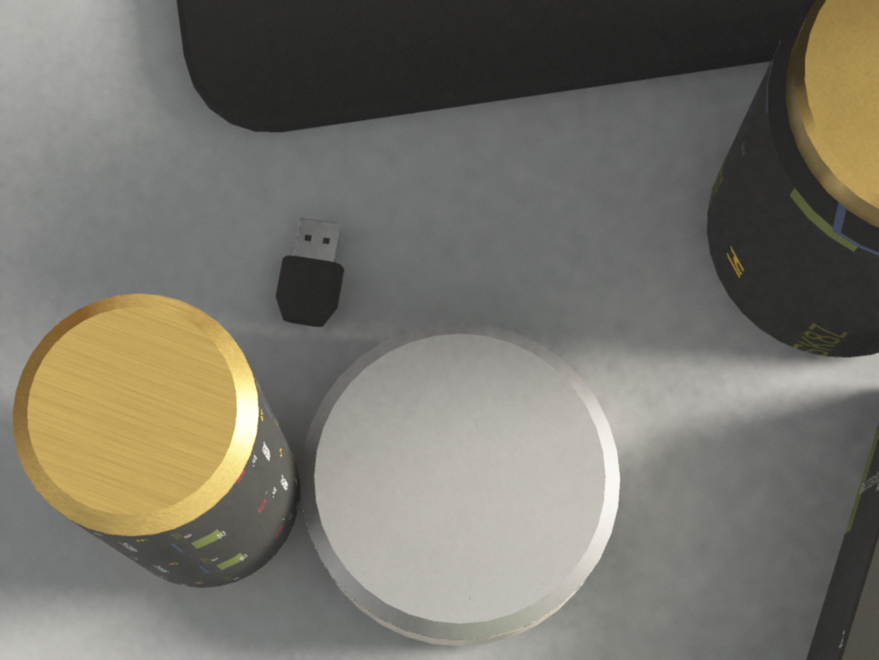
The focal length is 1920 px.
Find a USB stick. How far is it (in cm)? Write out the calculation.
Position in the image: (311, 275)
Edges: (302, 324), (320, 221)
Apparent span = √((320 - 302)² + (324 - 221)²) = 105 px
Real span ≈ 3.1 cm
Depth = focal length · real span / apparent span = 1920 · 3.1 / 105 = 56.7 cm
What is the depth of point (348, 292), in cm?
55.5
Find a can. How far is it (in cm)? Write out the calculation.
Position in the image: (157, 440)
Edges: (99, 538), (230, 335)
Apparent span = √((230 - 99)² + (538 - 335)²) = 242 px
Real span ≈ 5.2 cm
Depth = focal length · real span / apparent span = 1920 · 5.2 / 242 = 41.3 cm
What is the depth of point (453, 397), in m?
0.51
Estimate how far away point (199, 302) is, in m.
0.55
